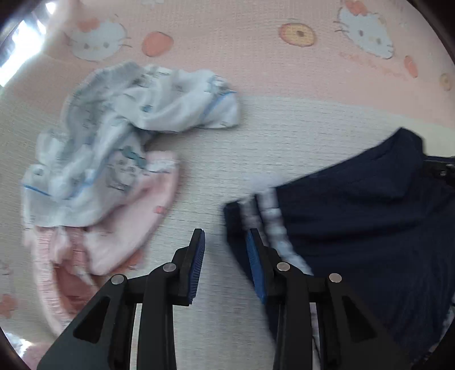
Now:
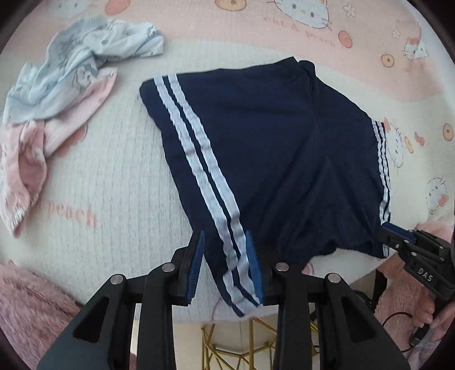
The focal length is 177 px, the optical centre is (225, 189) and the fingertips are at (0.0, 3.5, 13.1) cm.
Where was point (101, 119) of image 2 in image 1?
[163, 242]
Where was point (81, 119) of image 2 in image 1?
[136, 240]
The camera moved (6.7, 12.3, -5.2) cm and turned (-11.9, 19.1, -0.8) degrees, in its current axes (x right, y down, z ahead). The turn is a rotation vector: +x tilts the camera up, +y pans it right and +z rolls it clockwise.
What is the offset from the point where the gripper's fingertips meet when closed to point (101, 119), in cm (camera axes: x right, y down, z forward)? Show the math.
In image 1: (163, 242)
Lens distortion: too large to triangulate
Depth by eye ≈ 20.3 cm
Right of the camera ≈ -18.9 cm
Down from the camera ≈ -10.6 cm
From the fingertips = (right, down, depth) - fingertips = (-18.9, -10.6, 20.3) - (0.0, 3.5, 13.1) = (-18.9, -14.1, 7.2) cm
Is that point where the fingertips would close? no
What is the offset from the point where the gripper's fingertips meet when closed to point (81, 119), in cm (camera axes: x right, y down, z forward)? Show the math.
In image 1: (136, 240)
Lens distortion: too large to triangulate
Depth by eye ≈ 18.7 cm
Right of the camera ≈ -22.0 cm
Down from the camera ≈ -10.6 cm
From the fingertips = (right, down, depth) - fingertips = (-22.0, -10.6, 18.7) - (0.0, 3.5, 13.1) = (-22.0, -14.1, 5.6) cm
Is that point where the fingertips would close? no
